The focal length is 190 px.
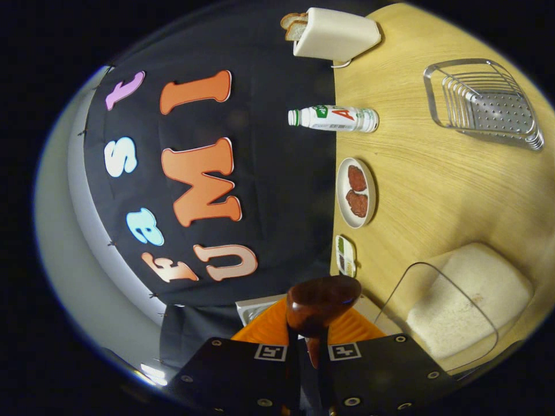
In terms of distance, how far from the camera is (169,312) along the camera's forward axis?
0.973 metres

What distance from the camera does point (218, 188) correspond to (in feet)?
2.325

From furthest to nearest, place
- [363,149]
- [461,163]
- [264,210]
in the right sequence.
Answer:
[264,210] > [363,149] > [461,163]

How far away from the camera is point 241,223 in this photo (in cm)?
80.4

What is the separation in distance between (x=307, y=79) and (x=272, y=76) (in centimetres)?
12.8

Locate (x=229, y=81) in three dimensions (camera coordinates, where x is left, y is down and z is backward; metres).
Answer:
(0.194, -0.509, -0.502)

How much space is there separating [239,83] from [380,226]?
27.10 inches

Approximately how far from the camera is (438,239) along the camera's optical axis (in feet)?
0.673

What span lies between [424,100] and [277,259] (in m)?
0.920

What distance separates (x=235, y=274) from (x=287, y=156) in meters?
0.714

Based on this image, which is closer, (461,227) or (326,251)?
(461,227)

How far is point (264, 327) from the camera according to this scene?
0.088m

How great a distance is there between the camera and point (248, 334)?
0.080 meters

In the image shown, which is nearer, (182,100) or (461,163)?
(461,163)

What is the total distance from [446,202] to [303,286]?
0.254 metres

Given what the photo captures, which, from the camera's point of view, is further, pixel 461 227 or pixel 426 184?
pixel 426 184

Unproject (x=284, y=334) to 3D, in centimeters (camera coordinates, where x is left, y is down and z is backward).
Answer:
(0.0, 7.9, -8.0)

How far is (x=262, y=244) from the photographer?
2.841ft

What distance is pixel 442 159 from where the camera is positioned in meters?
0.178

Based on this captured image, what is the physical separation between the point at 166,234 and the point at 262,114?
72.1 cm

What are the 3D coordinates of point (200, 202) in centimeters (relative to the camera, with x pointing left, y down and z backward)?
(31.9, -2.6, -72.2)

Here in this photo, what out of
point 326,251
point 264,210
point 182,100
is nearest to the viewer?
point 182,100

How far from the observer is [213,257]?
864 millimetres
